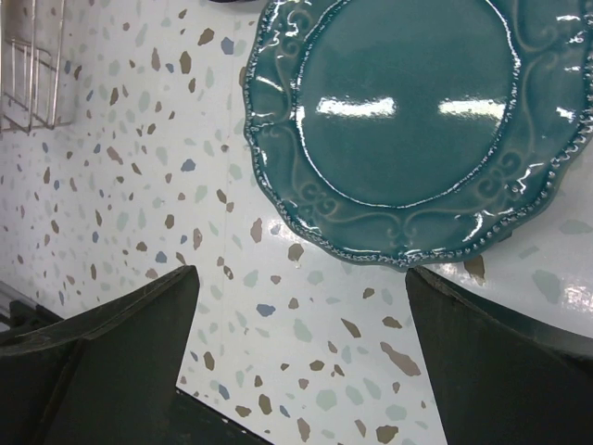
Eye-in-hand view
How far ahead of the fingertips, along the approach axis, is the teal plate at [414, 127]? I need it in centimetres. 10.1
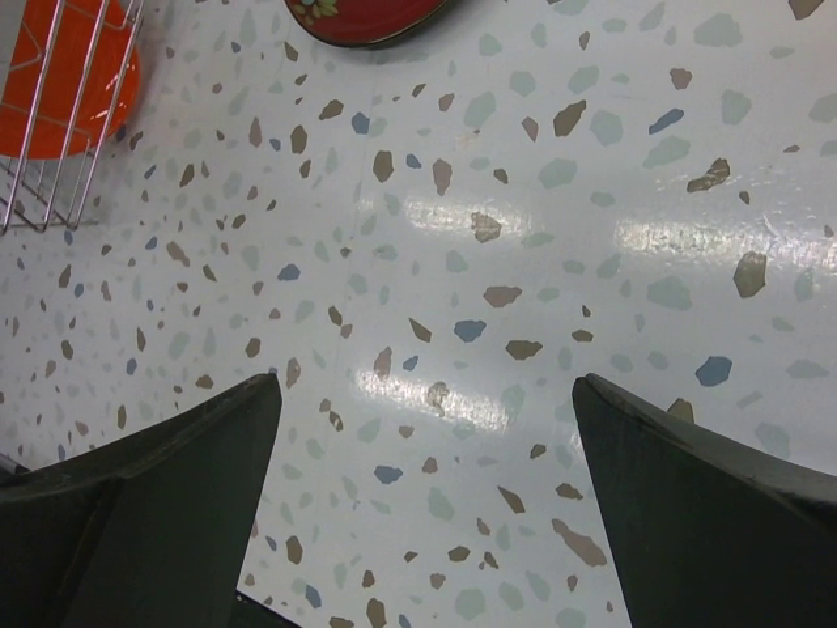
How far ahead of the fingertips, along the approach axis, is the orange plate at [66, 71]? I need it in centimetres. 29.2
